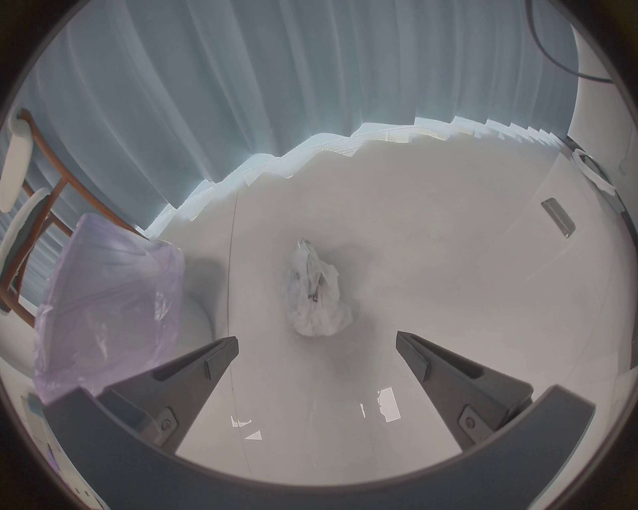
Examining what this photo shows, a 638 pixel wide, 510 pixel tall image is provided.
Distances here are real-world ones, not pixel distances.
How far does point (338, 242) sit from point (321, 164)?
271 mm

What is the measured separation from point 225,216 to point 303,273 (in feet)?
1.138

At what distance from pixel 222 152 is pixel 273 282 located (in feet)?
1.375

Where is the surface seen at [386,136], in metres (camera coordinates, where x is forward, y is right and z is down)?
(0.467, 0.227, -0.388)

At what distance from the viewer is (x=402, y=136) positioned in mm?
452

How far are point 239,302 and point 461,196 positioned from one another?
0.484 meters

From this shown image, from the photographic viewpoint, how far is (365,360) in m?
0.191

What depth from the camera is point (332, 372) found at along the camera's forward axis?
19.2cm

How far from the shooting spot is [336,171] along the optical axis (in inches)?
15.95

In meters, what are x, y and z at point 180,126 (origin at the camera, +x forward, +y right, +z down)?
(0.293, -0.346, -0.327)

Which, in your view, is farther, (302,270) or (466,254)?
(466,254)

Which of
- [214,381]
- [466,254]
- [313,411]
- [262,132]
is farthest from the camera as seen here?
[262,132]

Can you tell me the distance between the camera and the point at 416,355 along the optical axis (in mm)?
72

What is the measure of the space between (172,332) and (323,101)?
1.953 feet

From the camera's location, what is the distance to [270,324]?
0.242m

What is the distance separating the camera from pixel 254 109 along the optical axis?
0.342 m

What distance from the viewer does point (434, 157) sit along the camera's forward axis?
36.8cm

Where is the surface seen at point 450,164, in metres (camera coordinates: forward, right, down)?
(0.343, 0.345, -0.235)

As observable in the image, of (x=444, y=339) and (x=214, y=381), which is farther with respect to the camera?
(x=444, y=339)

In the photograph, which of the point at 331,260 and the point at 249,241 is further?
the point at 249,241

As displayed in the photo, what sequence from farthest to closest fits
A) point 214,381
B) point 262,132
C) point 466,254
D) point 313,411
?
point 262,132 → point 466,254 → point 313,411 → point 214,381

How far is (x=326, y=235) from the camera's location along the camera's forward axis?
1.001 feet

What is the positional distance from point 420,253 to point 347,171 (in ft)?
0.883
